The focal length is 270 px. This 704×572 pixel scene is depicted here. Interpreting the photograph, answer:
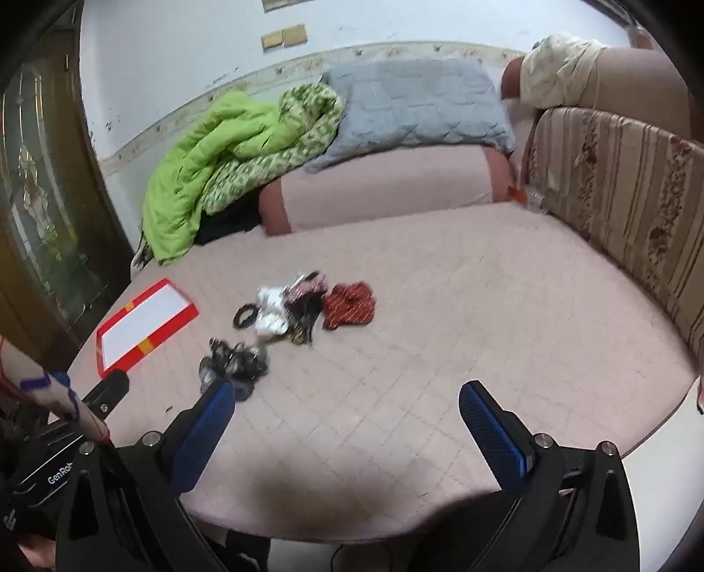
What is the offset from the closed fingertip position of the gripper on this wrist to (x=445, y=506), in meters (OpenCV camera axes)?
(0.087, 0.147, 0.050)

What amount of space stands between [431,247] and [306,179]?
42.3 centimetres

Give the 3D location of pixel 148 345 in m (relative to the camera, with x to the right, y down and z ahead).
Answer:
(-0.384, 0.082, 0.411)

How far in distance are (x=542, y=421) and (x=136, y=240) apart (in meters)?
1.616

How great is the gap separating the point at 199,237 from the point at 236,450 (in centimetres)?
77.0

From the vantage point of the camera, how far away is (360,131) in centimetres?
64.2

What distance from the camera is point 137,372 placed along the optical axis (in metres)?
0.380

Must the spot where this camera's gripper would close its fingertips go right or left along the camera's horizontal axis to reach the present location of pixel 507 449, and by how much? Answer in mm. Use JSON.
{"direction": "right", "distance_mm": 49}

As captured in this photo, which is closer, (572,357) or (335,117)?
(572,357)

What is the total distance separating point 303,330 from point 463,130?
2.385 ft

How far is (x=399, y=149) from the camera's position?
2.254 ft

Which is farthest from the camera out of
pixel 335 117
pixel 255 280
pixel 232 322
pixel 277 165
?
pixel 277 165

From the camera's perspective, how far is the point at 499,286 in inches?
15.67

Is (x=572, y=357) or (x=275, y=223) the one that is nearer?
(x=572, y=357)

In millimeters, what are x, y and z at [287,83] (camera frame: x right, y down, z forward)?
(-218, -795, 724)

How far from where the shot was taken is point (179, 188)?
718 mm

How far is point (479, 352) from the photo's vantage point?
1.014 feet

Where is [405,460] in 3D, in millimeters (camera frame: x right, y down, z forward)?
(56, 153, 227)

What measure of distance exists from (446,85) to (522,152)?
1.046 ft

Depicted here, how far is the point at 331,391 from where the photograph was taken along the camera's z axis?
1.017 feet

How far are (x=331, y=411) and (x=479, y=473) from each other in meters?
0.174

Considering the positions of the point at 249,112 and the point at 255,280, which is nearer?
the point at 255,280

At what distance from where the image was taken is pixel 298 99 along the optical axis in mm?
640

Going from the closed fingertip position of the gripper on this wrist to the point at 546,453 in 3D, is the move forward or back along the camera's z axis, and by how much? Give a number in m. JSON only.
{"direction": "back", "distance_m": 0.074}

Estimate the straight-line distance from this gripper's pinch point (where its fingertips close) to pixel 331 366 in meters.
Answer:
0.220

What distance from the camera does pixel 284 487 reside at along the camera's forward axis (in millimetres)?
220

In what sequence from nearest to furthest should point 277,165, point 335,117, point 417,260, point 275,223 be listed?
point 417,260
point 335,117
point 277,165
point 275,223
